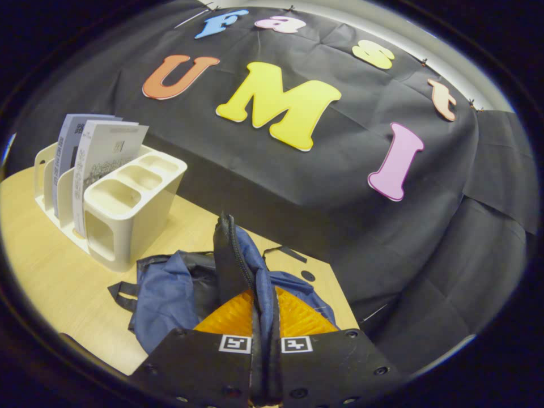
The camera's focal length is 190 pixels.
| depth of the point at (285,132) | 22 inches |
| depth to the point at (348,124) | 21 inches |
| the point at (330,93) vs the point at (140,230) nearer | the point at (140,230) |
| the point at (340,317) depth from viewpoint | 16 inches |
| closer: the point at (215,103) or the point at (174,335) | the point at (174,335) |
